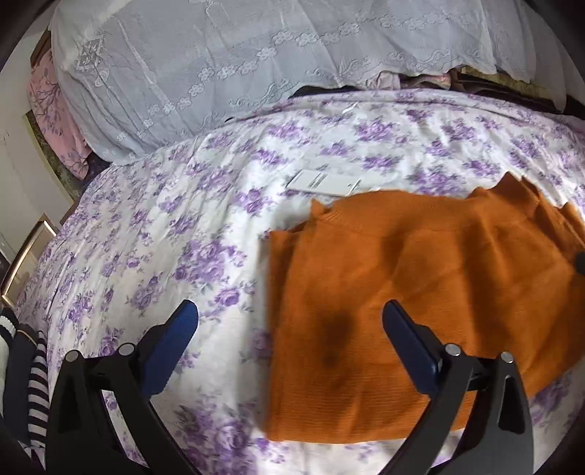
In camera coordinates, pixel (x=304, y=400) has a depth of 10.9cm.
In camera coordinates, pixel (x=244, y=215) has a depth of 24.0cm.
In camera coordinates, pixel (x=205, y=366) has a depth of 13.7cm.
In camera coordinates, pixel (x=409, y=177) has a depth of 24.1cm.
In camera coordinates, pixel (x=424, y=364) has a depth of 6.4cm.
In camera coordinates, pixel (x=351, y=357) has a depth of 12.0cm.
The distance from pixel (x=351, y=357) to pixel (x=424, y=364) is 6.3cm.
